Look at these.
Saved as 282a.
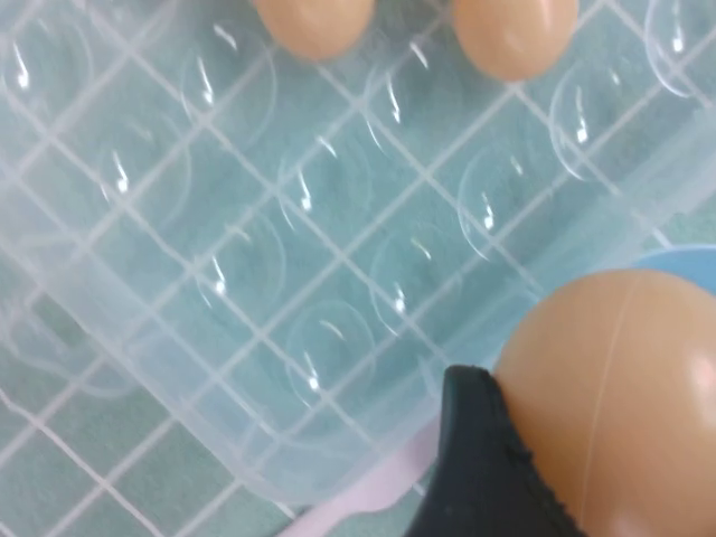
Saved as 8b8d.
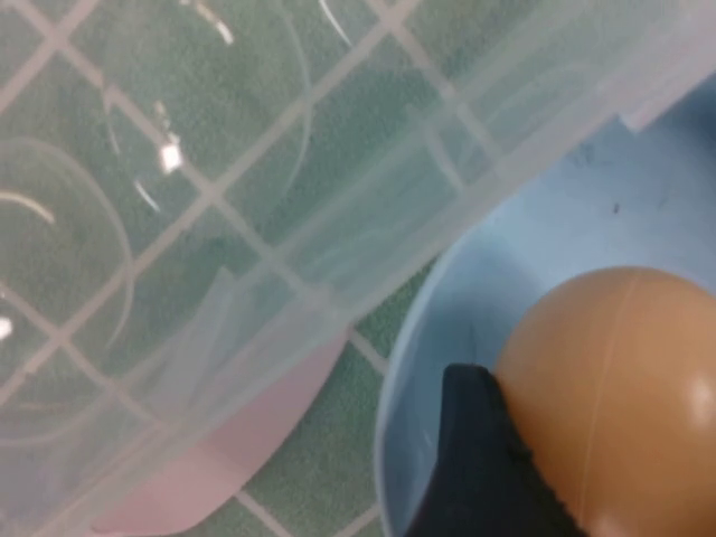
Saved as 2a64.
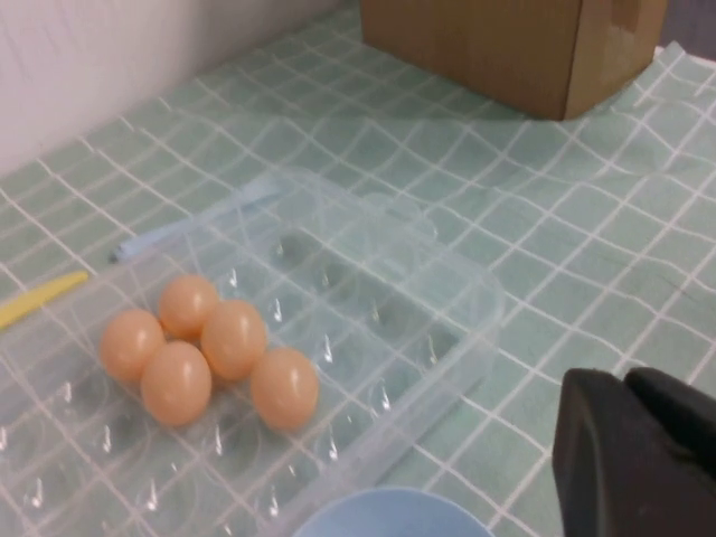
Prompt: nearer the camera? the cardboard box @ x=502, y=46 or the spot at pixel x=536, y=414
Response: the spot at pixel x=536, y=414

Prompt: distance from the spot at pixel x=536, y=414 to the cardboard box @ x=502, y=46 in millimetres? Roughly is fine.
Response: 393 millimetres or so.

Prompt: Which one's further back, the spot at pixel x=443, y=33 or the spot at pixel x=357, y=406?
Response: The spot at pixel x=443, y=33 is the more distant one.

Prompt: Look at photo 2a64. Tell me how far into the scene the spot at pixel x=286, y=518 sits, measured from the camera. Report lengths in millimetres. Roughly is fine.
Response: 328 millimetres.

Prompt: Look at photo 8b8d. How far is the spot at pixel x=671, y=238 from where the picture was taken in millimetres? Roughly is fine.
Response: 142 millimetres or so.

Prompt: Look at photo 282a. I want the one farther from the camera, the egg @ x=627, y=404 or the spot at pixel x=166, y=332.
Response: The spot at pixel x=166, y=332 sits farther back.

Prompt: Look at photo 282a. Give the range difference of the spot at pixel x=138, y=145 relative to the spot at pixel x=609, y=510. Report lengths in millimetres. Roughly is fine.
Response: It's 179 millimetres farther away.

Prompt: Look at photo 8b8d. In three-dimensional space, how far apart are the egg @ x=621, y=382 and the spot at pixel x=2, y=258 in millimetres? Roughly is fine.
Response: About 126 millimetres apart.

